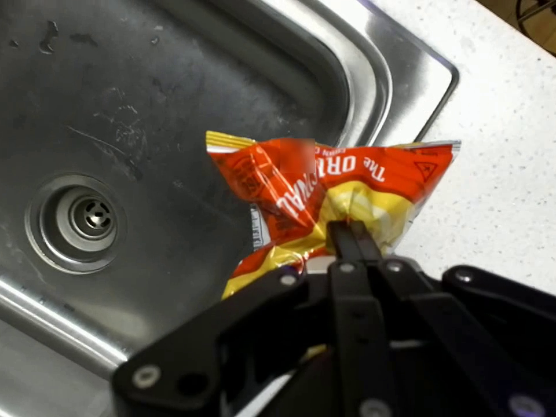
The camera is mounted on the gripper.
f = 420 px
Q1. Could you work out the distance between the surface at x=45, y=368 and the surface at x=14, y=57? Report lengths in m. Round it. Digits only.
A1. 0.33

Q2. Could you work out the distance between the packet at x=300, y=199 and the surface at x=156, y=318? Report lengths in m. Round it. Digits only.
A2. 0.38

Q3. Could you work out the distance between the surface at x=417, y=197 and the surface at x=123, y=91? Report lengths in m. Round it. Digits only.
A3. 0.37

Q4. Could you work out the distance between the surface at x=373, y=161 and the surface at x=507, y=269? Report lengths in m. Round it. Digits only.
A4. 0.23

Q5. Do you think the packet at x=300, y=199 or the surface at x=156, y=318 is closer to the camera?
A5. packet at x=300, y=199

Q6. So how far away from us is the surface at x=373, y=161 in this picture? Report lengths in m. Round it. Digits only.
A6. 0.17

Q7. I want the one farther from the camera, the surface at x=507, y=269 or the surface at x=14, y=57.
A7. surface at x=14, y=57

